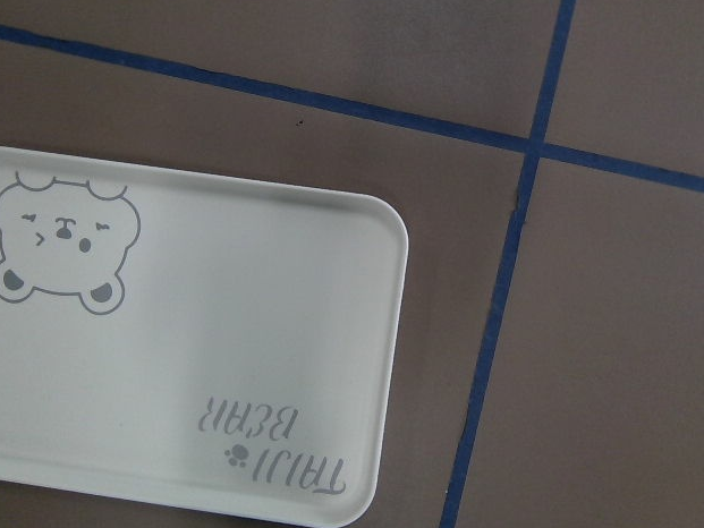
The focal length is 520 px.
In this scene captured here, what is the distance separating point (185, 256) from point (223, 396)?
3.90 inches

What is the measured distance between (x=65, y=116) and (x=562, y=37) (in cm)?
34.5

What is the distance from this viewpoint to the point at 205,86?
36.0cm

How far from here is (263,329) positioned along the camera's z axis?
0.358 metres

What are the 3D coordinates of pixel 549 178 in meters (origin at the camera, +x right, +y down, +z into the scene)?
(0.134, -0.058, 0.357)

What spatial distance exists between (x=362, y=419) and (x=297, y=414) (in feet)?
0.145

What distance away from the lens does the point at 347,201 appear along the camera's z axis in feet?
1.163

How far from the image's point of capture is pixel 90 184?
36.0 cm

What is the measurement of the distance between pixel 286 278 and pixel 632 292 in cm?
23.5

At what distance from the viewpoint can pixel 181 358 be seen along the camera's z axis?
0.359 meters

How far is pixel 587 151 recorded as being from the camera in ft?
1.169

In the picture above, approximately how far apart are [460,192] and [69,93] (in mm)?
277

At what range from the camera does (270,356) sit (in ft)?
1.174

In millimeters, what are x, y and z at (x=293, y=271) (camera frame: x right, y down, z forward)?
(-40, 5, 358)

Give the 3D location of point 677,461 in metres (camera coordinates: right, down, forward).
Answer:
(0.221, 0.135, 0.355)

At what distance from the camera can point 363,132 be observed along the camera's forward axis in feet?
1.175

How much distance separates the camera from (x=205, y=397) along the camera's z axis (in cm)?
35.8

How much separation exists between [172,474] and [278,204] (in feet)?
0.650
